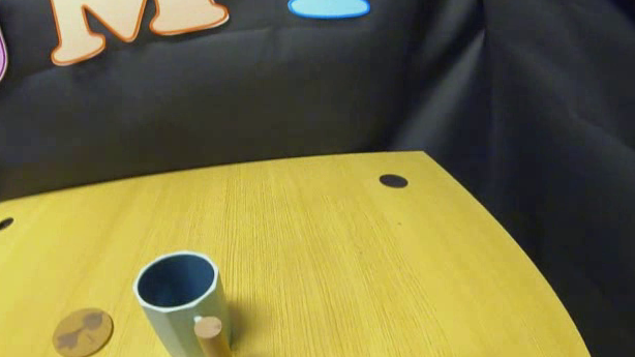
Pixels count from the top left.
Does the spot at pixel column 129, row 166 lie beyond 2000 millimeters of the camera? no
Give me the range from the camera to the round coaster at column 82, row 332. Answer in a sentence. In camera coordinates, the round coaster at column 82, row 332 has a depth of 262 millimeters.
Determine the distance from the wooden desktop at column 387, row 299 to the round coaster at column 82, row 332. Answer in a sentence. Measured point to point, the wooden desktop at column 387, row 299 and the round coaster at column 82, row 332 are 350 millimeters apart.
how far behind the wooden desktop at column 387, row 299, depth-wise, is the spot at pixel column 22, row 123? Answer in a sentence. The spot at pixel column 22, row 123 sits deeper in the scene than the wooden desktop at column 387, row 299, by 177 millimeters.
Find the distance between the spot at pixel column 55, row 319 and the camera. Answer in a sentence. The distance from the camera to the spot at pixel column 55, row 319 is 276 millimeters.
